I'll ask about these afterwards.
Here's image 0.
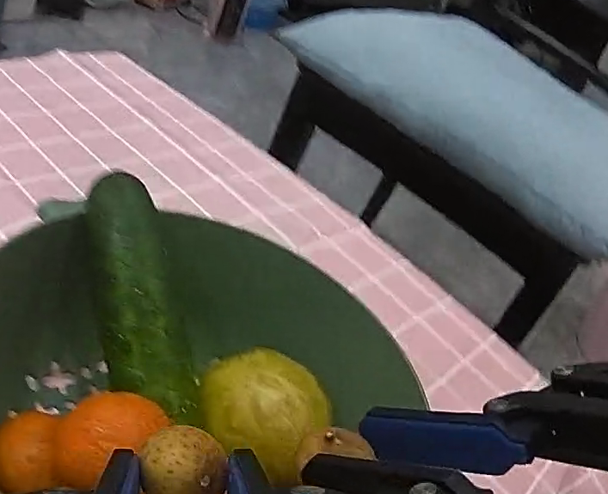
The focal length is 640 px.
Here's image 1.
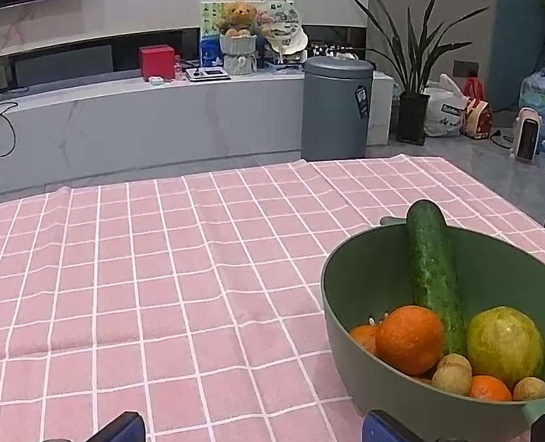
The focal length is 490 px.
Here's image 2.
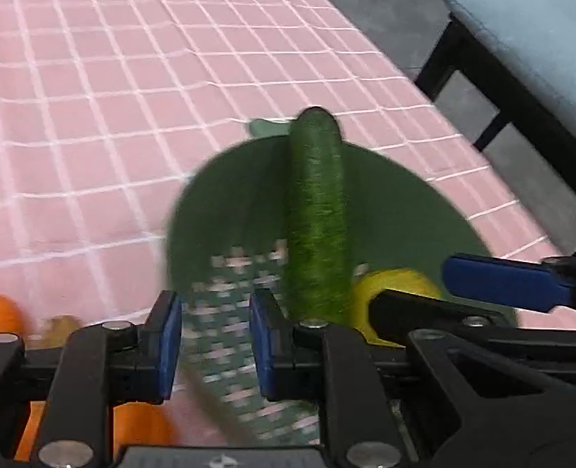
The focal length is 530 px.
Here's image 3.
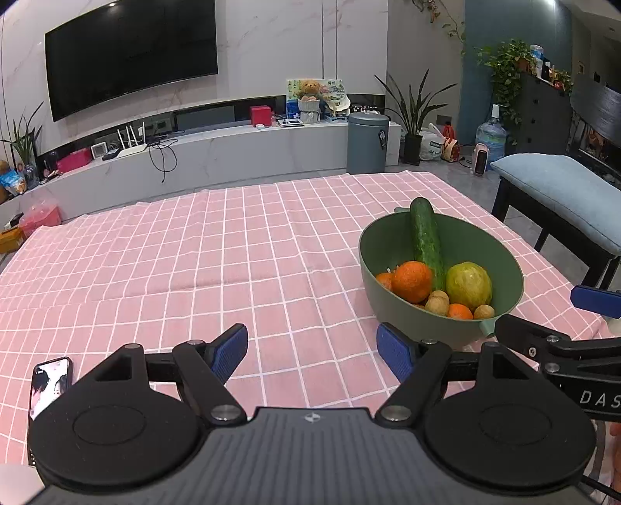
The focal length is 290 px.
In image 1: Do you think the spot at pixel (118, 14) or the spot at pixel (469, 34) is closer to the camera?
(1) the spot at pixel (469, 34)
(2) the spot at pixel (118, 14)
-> 2
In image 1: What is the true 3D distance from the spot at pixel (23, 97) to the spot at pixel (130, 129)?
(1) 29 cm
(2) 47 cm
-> 2
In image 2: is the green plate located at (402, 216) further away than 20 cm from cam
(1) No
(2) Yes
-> 2
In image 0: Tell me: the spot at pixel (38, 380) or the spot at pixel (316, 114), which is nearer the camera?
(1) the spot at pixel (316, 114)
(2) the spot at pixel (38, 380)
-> 2
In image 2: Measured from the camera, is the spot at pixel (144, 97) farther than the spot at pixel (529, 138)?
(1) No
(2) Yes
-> 1
